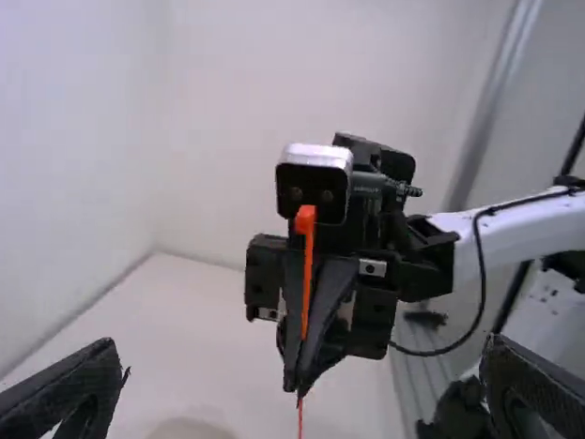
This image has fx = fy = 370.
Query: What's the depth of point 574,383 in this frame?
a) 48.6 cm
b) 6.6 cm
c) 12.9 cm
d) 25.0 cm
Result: b
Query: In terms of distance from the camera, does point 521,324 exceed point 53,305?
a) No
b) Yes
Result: a
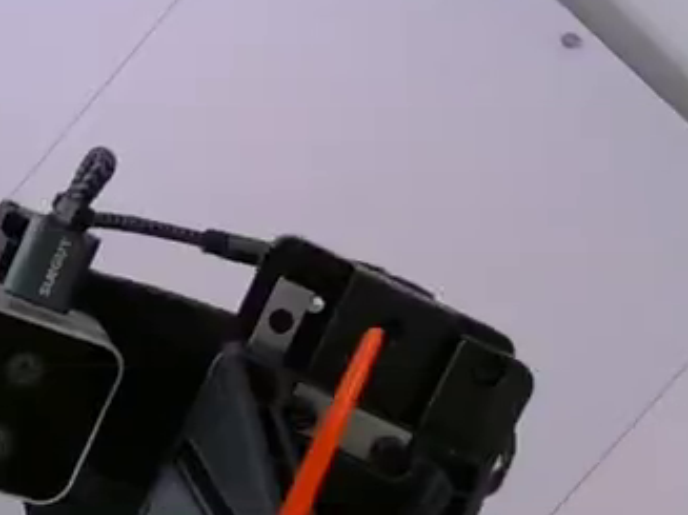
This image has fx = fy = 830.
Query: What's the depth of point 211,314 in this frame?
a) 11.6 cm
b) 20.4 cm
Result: b
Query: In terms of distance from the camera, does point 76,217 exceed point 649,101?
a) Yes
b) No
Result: b
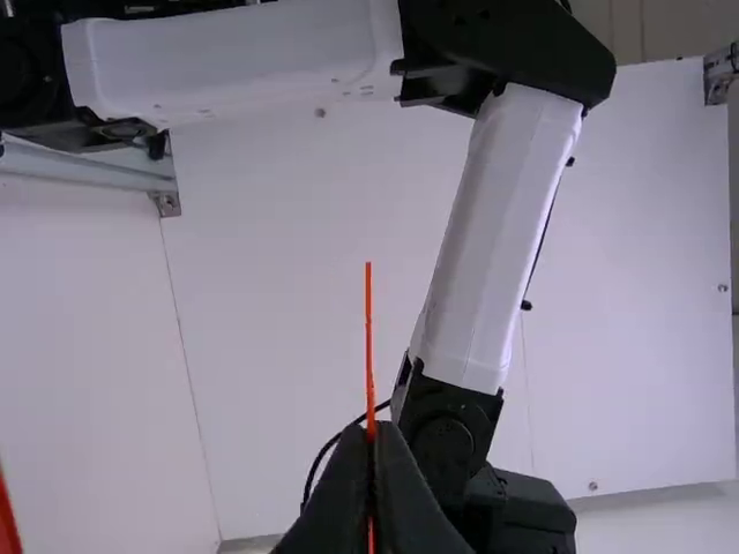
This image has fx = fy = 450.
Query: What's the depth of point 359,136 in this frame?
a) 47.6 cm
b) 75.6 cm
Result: b
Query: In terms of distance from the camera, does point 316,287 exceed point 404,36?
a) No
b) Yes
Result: b
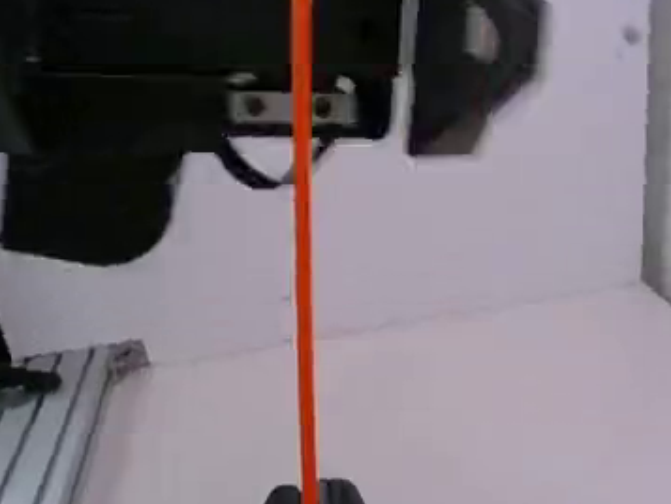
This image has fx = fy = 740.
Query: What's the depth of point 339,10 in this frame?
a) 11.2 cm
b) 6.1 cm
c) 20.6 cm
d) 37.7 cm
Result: c
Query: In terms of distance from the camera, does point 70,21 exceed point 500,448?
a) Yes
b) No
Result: b
